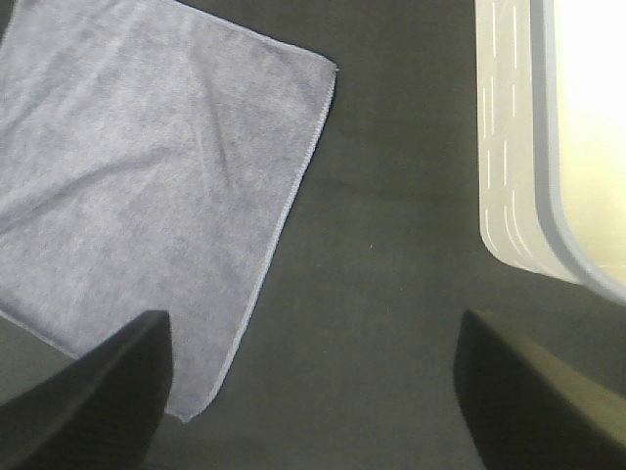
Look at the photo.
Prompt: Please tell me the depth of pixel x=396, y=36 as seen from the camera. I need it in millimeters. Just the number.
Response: 439

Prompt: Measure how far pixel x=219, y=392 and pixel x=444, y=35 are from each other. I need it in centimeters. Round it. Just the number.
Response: 37

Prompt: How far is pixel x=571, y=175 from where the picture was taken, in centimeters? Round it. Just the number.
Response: 41

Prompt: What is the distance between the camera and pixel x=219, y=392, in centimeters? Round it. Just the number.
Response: 43

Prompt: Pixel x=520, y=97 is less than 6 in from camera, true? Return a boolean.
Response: False

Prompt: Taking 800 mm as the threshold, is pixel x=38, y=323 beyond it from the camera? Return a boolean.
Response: False

